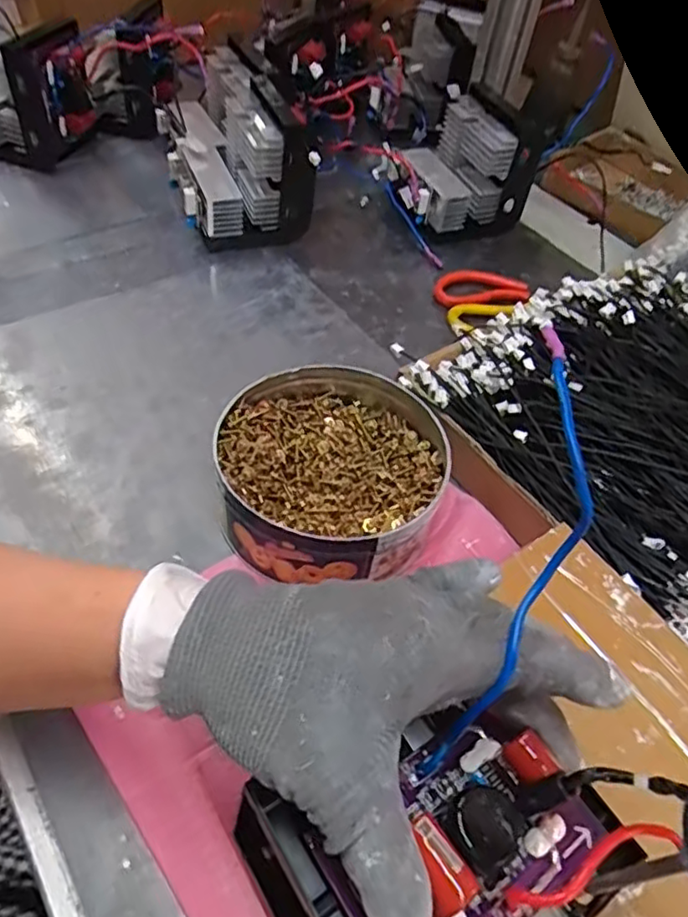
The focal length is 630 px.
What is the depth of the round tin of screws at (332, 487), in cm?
42.7
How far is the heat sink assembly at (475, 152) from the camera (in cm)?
67.7
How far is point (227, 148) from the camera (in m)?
0.59
